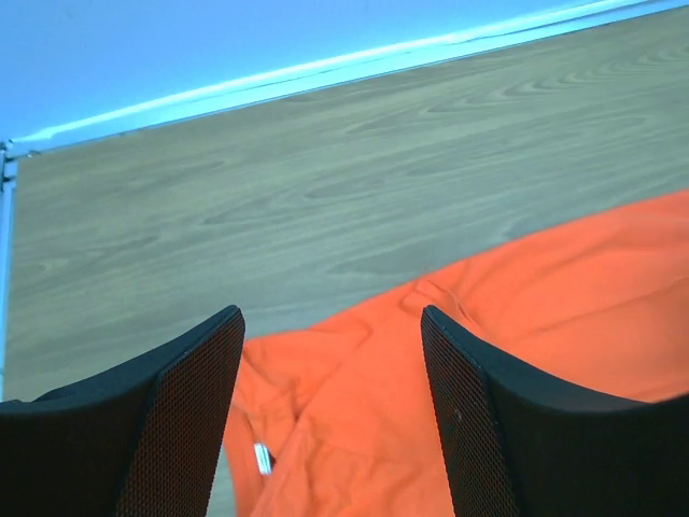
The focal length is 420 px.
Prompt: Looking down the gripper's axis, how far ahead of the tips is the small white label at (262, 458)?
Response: About 2.1 cm.

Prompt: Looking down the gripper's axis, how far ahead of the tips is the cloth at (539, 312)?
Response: About 13.7 cm.

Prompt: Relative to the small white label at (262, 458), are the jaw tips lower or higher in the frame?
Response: In the frame, the jaw tips appear higher than the small white label at (262, 458).

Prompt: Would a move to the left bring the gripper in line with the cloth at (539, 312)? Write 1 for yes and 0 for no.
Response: 0

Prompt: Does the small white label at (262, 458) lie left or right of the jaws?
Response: Left, I think.

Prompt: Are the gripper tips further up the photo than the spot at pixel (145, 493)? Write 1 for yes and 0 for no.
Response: 1.

